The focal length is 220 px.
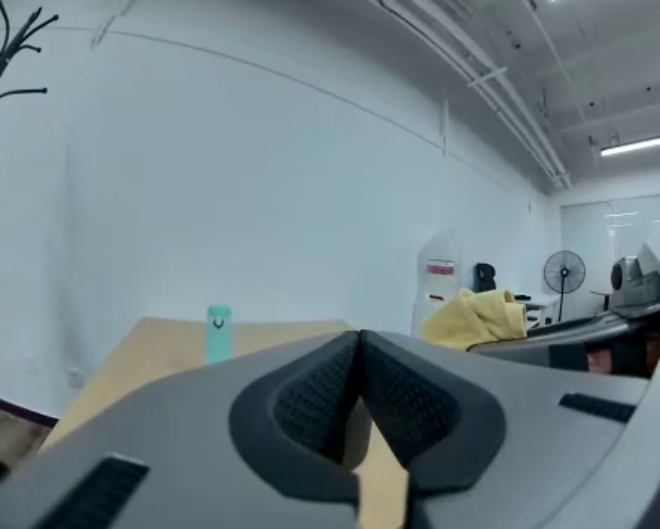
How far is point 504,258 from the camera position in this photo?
250.8cm

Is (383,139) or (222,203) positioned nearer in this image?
(222,203)

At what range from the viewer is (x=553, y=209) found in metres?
3.678

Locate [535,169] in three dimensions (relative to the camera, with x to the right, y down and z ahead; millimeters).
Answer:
(4162, -1786, 3206)

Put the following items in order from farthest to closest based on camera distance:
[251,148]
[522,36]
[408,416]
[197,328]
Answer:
[522,36] > [251,148] > [197,328] > [408,416]

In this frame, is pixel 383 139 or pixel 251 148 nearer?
pixel 251 148

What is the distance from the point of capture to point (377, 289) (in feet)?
5.041

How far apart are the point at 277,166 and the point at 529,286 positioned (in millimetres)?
4293

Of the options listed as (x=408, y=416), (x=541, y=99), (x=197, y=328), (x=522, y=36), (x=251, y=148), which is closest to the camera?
(x=408, y=416)

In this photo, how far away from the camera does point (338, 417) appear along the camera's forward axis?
0.331 ft

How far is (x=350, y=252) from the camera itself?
1.420m

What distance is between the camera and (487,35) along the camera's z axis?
1387 mm

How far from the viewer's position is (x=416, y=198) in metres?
1.664

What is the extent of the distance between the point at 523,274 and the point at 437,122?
9.377 feet

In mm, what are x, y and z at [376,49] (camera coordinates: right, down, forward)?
(354, -1857, 1404)

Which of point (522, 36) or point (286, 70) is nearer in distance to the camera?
point (286, 70)

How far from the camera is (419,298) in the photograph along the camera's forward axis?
170.5 cm

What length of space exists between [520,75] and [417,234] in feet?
10.314

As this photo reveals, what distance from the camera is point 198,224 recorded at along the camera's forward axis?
3.386ft

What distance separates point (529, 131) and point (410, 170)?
235.0 cm

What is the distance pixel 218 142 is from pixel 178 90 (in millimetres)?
391

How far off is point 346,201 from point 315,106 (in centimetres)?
66.2

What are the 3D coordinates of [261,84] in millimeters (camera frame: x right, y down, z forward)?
(-445, -1041, 1072)
